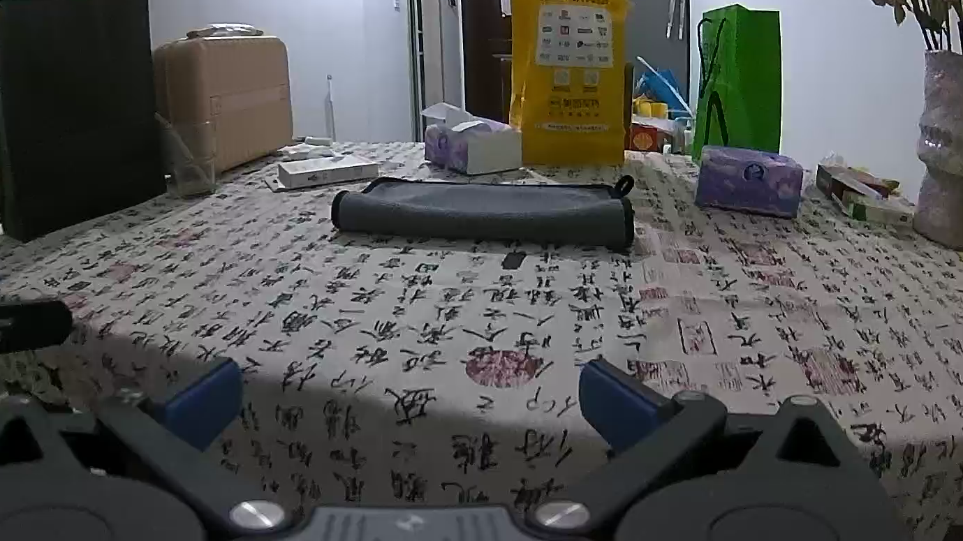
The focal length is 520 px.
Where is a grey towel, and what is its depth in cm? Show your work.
Pixel: (545, 213)
Edges: (332, 212), (632, 212)
Size in the image = 632 - 332 = 300 px
Real size ≈ 28.8 cm
Depth = focal length · real size / size in the image = 520 · 28.8 / 300 = 49.9 cm
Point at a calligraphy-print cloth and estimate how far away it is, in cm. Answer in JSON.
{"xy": [405, 368], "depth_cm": 28.9}
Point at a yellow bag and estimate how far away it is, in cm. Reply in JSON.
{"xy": [568, 15], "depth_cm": 68.3}
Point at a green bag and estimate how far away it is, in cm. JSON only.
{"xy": [739, 40], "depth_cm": 60.2}
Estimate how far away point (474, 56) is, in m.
4.896
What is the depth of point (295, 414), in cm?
27.8
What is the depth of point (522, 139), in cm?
75.5
